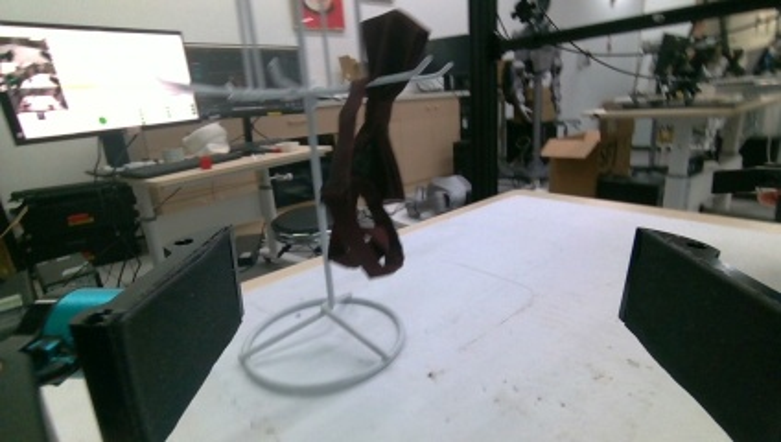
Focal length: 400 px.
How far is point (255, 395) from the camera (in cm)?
28.8
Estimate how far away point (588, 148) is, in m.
2.19
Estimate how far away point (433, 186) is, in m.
2.68
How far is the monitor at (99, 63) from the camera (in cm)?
137.0
